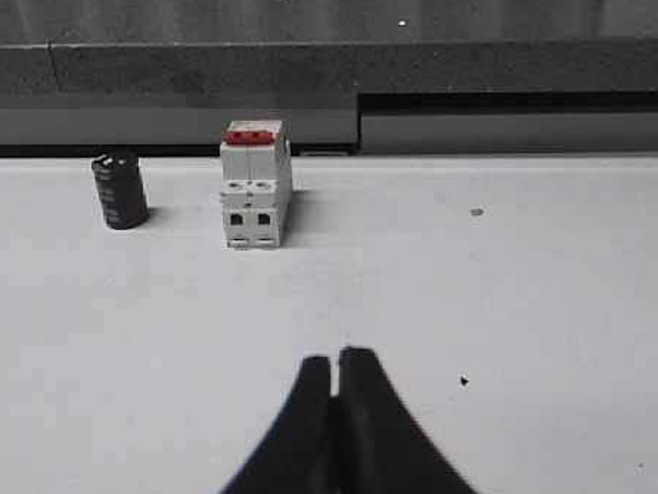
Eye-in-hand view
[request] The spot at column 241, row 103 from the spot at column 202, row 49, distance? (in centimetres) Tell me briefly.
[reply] Estimated: 5 cm.
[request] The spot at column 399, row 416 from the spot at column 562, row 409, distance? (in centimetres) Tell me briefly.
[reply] Estimated: 27 cm.
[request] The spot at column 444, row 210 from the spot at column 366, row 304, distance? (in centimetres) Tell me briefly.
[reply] Estimated: 12 cm.
